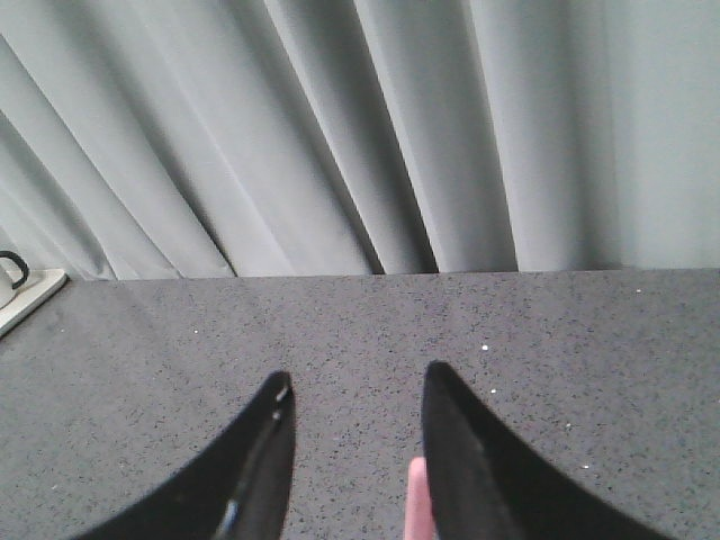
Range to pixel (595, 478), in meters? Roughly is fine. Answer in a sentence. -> The z-distance from the camera to pixel (595, 478) is 0.34 meters.
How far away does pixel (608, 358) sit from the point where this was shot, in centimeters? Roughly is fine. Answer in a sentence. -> The camera sees pixel (608, 358) at a depth of 41 centimeters.
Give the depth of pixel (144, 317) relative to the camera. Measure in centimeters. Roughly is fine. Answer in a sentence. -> The estimated depth of pixel (144, 317) from the camera is 70 centimeters.
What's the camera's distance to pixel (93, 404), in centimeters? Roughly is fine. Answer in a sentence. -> Pixel (93, 404) appears at a camera distance of 59 centimeters.
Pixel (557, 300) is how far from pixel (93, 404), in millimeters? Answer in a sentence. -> The Euclidean distance from pixel (93, 404) to pixel (557, 300) measures 478 millimeters.
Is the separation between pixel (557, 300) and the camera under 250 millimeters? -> No.
